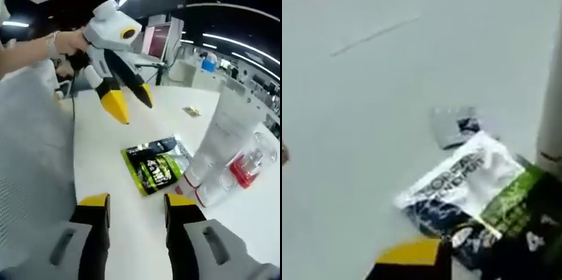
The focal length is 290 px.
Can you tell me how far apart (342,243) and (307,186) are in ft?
0.267

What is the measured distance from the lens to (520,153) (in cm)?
27.3

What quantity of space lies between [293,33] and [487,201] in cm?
55.8

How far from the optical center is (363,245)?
243 millimetres

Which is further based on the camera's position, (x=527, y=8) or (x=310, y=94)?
(x=527, y=8)

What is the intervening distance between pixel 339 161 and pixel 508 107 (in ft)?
0.657

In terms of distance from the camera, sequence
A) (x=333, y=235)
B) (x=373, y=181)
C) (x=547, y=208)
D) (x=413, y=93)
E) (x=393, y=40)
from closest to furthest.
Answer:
1. (x=547, y=208)
2. (x=333, y=235)
3. (x=373, y=181)
4. (x=413, y=93)
5. (x=393, y=40)

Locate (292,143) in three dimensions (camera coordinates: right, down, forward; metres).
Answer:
(-0.168, 0.009, 0.342)

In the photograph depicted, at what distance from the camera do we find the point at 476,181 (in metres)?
0.262

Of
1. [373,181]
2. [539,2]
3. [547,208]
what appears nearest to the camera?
[547,208]

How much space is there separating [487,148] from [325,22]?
1.598 ft

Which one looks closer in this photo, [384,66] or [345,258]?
[345,258]

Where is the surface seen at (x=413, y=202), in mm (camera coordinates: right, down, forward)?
(-10, 56, 260)

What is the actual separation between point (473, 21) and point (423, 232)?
0.383 meters

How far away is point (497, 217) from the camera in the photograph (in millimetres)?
232

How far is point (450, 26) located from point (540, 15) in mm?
173

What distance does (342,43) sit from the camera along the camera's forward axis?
0.495 m

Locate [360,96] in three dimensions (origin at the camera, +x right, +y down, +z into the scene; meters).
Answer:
(-0.084, -0.054, 0.379)

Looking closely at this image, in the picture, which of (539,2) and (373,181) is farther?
(539,2)

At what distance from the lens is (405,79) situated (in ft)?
1.268

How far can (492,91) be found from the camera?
34.4 cm

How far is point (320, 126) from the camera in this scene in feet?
1.161

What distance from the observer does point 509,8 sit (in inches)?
19.69
